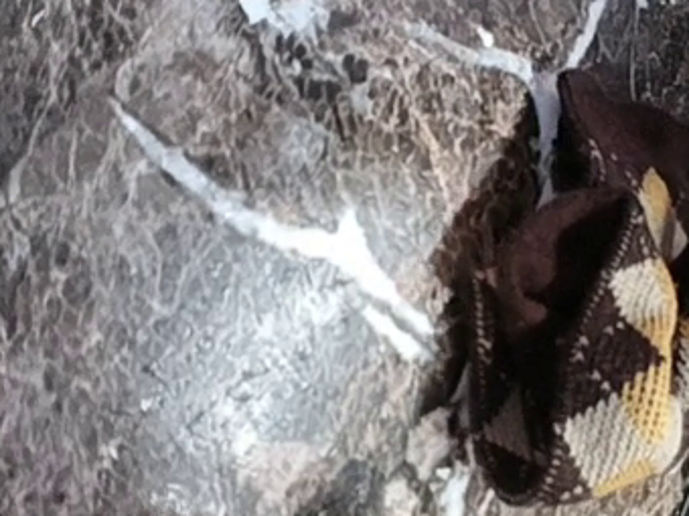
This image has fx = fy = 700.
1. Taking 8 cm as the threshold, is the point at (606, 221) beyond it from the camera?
Yes
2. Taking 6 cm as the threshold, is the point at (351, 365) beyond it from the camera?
Yes
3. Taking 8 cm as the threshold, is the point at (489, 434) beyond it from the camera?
Yes
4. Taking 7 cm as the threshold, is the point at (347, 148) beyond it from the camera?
Yes
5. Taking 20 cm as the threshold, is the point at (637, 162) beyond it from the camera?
No
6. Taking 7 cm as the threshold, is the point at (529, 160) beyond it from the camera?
Yes
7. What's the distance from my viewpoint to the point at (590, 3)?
About 16.7 cm
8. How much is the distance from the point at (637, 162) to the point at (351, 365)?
About 7.9 cm
